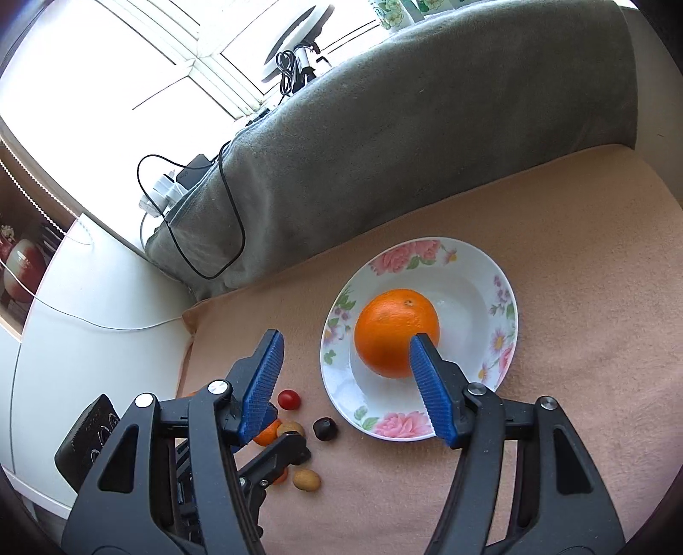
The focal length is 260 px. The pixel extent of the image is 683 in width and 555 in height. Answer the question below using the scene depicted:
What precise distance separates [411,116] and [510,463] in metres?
0.284

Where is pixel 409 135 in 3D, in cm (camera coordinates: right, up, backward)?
(6.0, 12.1, -21.0)

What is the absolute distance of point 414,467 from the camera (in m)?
0.159

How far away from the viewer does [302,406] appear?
0.260 metres

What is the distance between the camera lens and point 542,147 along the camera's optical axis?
190mm

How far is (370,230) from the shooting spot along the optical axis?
31.7 cm

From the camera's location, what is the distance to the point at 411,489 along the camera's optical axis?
0.480ft

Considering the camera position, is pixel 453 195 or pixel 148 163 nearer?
pixel 453 195

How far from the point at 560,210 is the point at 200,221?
0.423m

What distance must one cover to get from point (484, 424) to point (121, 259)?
629 millimetres

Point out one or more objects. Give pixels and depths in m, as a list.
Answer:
- dark round fruit [324, 428]: 0.213 m

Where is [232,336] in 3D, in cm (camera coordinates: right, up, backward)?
(-19.2, -11.7, -41.9)

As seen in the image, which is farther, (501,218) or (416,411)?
(501,218)

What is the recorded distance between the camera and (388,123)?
0.663 feet

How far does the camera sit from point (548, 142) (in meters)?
0.183

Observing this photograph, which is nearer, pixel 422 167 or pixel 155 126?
pixel 422 167

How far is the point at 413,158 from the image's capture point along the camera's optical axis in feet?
0.754

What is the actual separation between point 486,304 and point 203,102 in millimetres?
1081
